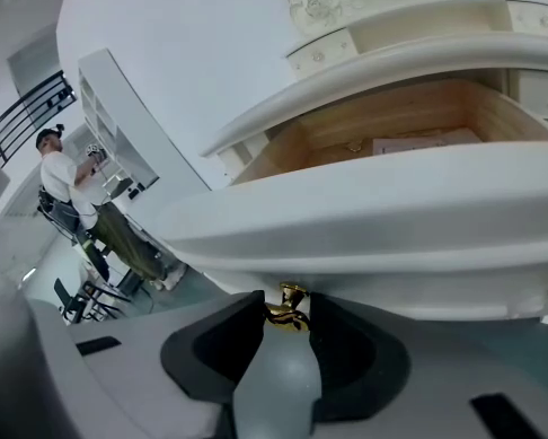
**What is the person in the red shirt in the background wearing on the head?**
The shirt is white; a dark cap.

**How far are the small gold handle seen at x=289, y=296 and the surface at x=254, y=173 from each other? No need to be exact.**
Roughly 18cm

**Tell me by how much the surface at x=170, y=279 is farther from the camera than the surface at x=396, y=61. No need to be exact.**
Roughly 125cm

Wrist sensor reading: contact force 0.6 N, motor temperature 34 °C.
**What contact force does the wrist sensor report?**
0.6 N

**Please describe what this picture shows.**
A wrist or hand-held gripper camera views a gold knob between the gripper's fingers on an open white drawer with a wooden interior, while a person wearing a cap and a white shirt stands in the tilted background.

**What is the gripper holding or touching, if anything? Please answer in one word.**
Knob

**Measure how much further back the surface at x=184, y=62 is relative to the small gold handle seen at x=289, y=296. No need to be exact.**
Roughly 46cm

